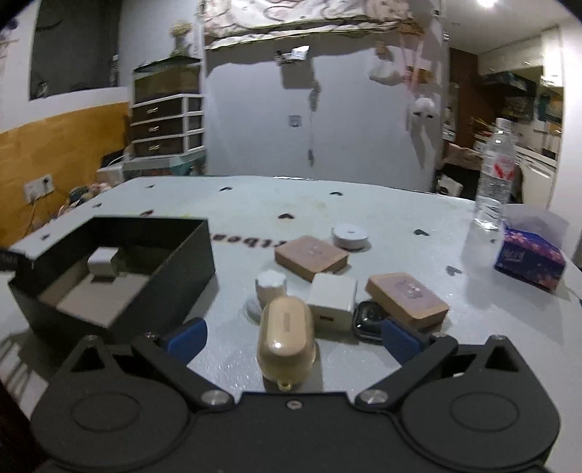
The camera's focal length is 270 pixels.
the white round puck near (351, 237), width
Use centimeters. 4.9
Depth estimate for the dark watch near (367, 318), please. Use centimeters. 22.9
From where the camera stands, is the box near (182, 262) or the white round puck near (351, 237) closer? box
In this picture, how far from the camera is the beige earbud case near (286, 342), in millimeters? 174
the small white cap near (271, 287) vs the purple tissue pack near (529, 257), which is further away purple tissue pack
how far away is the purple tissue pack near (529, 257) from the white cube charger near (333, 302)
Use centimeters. 29.3
